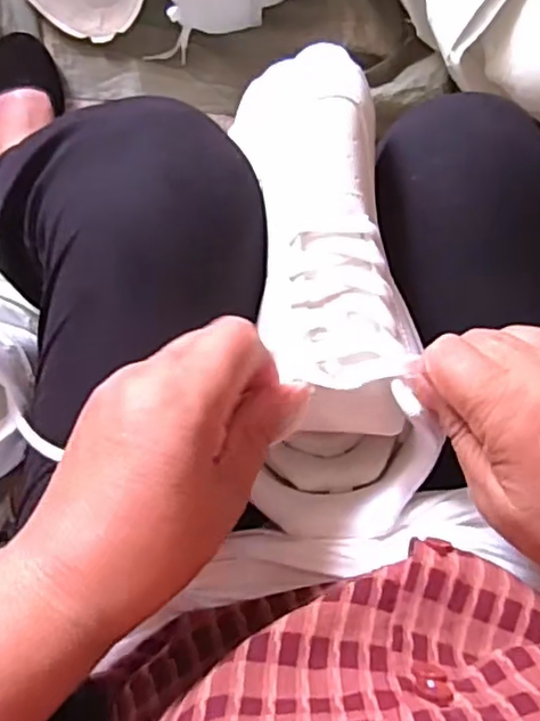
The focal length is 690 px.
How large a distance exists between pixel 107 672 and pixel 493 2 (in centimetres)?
63.1

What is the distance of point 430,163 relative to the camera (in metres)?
0.354

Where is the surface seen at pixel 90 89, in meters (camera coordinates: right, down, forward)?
(-0.200, -0.310, 0.780)

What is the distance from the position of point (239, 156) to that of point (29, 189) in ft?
0.383

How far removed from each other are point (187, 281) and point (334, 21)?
1.893 ft

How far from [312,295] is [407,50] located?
562mm

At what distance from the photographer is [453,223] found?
34.1 centimetres

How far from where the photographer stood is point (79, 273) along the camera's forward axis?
13.55 inches

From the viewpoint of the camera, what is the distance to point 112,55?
77.3 centimetres

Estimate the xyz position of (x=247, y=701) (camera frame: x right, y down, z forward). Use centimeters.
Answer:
(-0.6, 11.7, 25.4)

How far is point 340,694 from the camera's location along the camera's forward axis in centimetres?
25.8

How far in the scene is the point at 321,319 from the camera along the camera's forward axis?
32.4 cm

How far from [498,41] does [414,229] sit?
1.347 ft

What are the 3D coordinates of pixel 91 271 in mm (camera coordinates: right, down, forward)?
(-84, -45, 339)

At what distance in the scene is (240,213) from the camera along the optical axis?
351 millimetres

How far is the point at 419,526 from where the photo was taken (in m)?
0.350

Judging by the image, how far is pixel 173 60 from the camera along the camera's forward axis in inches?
30.80

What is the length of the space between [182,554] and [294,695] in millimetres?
64
